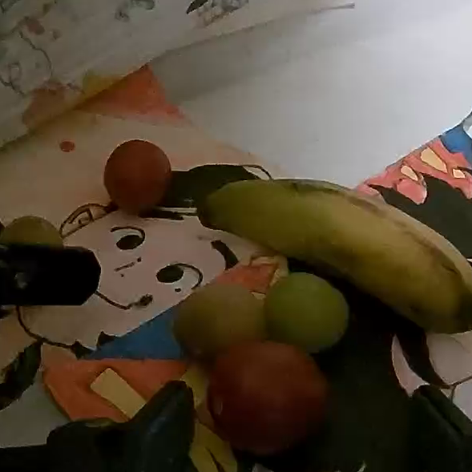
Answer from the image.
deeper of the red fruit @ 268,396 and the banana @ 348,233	the banana
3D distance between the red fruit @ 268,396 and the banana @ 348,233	68 mm
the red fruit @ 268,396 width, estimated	31 mm
